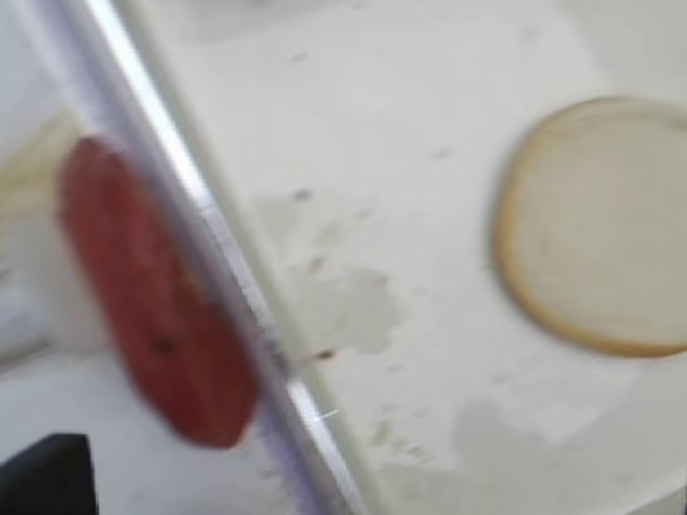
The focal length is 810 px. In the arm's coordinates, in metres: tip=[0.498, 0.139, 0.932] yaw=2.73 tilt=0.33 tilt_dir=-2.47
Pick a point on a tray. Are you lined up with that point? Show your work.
Tray: at (355, 91)
Spot straight below the gripper: (315, 346)
Gap right in the picture ≈ 0.015 m
Gap up in the picture ≈ 0.085 m
Picture right, in the arm's axes = (cos(yaw), sin(yaw)) = (cos(2.73), sin(2.73)) = (-0.916, 0.400)
Picture up, in the arm's axes = (-sin(yaw), cos(yaw)) = (-0.400, -0.916)
Move = gap right · picture right + gap up · picture up = 0.015 · (-0.916, 0.400) + 0.085 · (-0.400, -0.916) = (-0.048, -0.072) m
Goal = tip + move = (0.498, 0.139) + (-0.048, -0.072) = (0.450, 0.067) m
Length of the move = √((-0.048)² + (-0.072)²) = 0.087 m
Lined up (within 0.02 m)? 0.087 ≥ 0.02, so no
